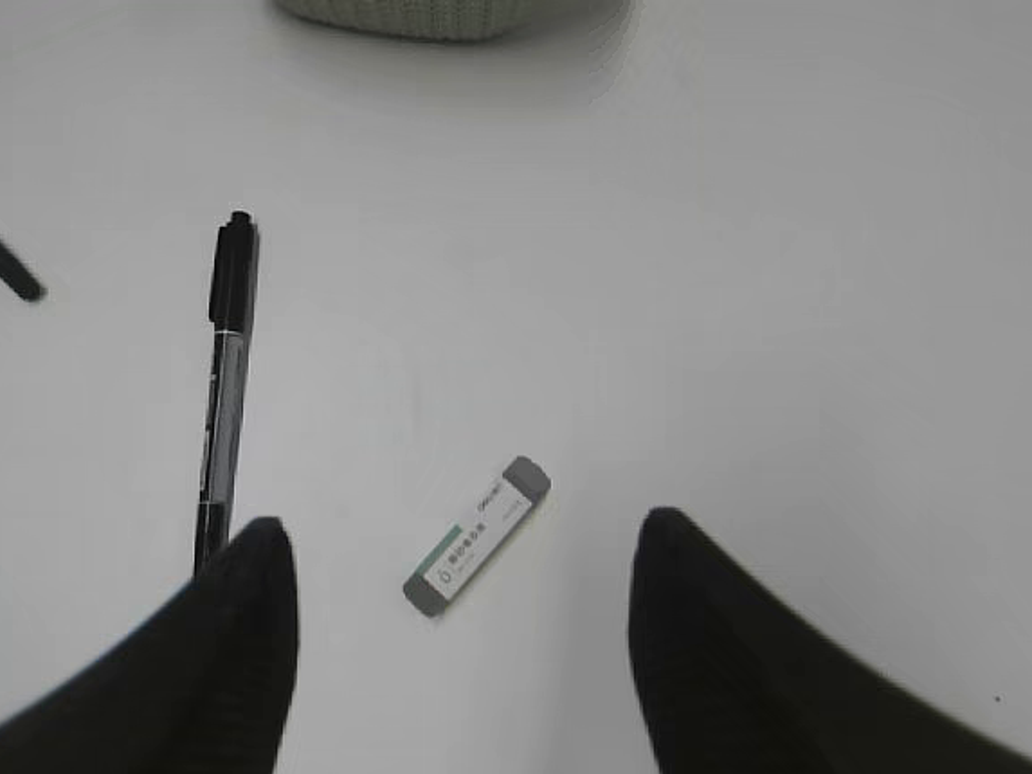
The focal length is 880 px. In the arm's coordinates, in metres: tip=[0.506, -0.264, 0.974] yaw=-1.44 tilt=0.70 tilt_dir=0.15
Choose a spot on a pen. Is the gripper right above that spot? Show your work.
Pen: at (226, 386)
Spot straight below the gripper: (468, 623)
Offset right in the image ≈ -0.087 m
Offset up in the image ≈ 0.084 m
Image right, in the arm's axes = (cos(yaw), sin(yaw)) = (cos(-1.44), sin(-1.44)) = (0.130, -0.991)
Image up, in the arm's axes = (-sin(yaw), cos(yaw)) = (0.991, 0.130)
Move = offset right * image right + offset up * image up = -0.087 * (0.130, -0.991) + 0.084 * (0.991, 0.130) = (0.072, 0.097) m
Goal = tip + move = (0.506, -0.264) + (0.072, 0.097) = (0.578, -0.167) m
Length of the move = sqrt(0.072^2 + 0.097^2) = 0.121 m
Lined up (within 0.02 m)? 0.121 >= 0.02, so no
